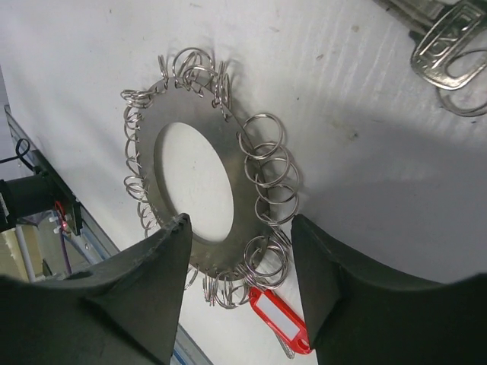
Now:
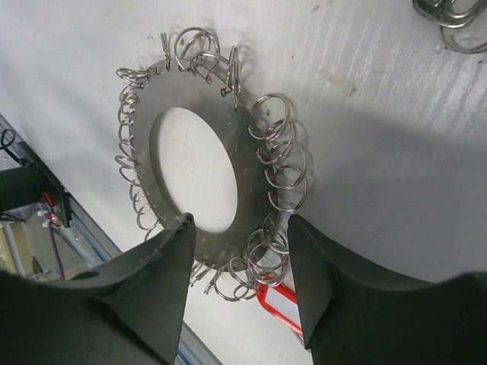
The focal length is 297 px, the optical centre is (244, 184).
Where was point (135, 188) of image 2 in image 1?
[142, 204]
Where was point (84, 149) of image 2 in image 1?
[96, 163]
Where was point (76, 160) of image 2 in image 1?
[88, 173]
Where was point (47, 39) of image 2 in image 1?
[64, 58]
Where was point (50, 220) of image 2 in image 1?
[61, 227]
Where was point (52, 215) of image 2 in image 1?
[63, 222]
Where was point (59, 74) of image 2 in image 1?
[74, 91]
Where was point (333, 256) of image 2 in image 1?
on the gripper
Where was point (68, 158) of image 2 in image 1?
[80, 170]
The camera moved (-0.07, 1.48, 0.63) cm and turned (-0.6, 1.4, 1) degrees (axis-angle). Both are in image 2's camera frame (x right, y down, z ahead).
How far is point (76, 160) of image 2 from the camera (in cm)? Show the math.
Same point in image 1: (88, 173)
Lens distortion: small
Corrected for the turn = (88, 173) rotated by (0.6, -1.4, -1) degrees = (78, 173)
Parallax in y = 173 - 160 = 13 px
Pixels from centre = 173 - 184 = -11 px
Depth = (focal length * move down - pixels from centre * move ahead) / parallax = (297 * 1.48 - (-11) * 0.63) / 13 = (439.56 - (-6.93)) / 13 = 446.49 / 13 = 34.3 cm
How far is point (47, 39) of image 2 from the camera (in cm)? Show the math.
Same point in image 1: (64, 58)
Lens distortion: small
Corrected for the turn = (64, 58) rotated by (0.6, -1.4, -1) degrees = (51, 56)
Parallax in y = 56 - 39 = 17 px
Pixels from centre = 56 - 184 = -128 px
Depth = (focal length * move down - pixels from centre * move ahead) / parallax = (297 * 1.48 - (-128) * 0.63) / 17 = (439.56 - (-80.64)) / 17 = 520.2 / 17 = 30.6 cm
